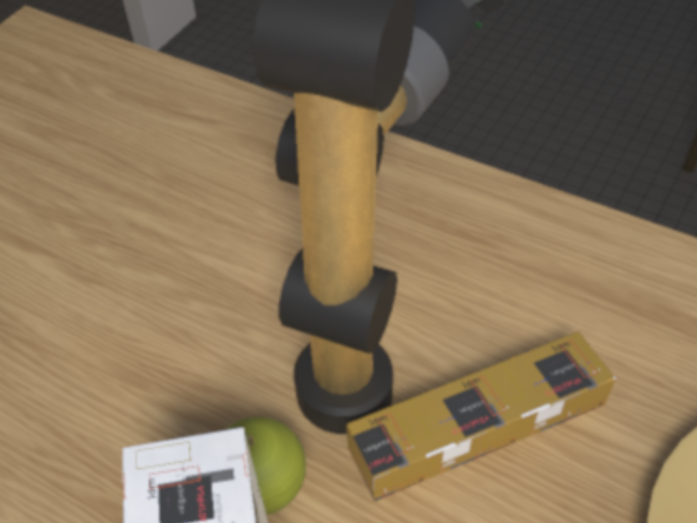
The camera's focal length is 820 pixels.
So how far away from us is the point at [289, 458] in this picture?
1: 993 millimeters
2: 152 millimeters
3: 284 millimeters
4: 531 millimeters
4
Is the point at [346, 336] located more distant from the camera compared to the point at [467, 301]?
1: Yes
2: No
2
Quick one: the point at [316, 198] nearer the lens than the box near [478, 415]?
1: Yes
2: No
1
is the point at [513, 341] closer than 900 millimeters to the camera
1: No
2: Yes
2
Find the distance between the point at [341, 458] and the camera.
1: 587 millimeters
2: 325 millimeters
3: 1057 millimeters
1
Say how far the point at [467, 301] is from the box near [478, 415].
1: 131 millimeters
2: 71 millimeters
1
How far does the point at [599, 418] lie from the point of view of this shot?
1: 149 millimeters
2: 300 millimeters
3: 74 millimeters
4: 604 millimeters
4
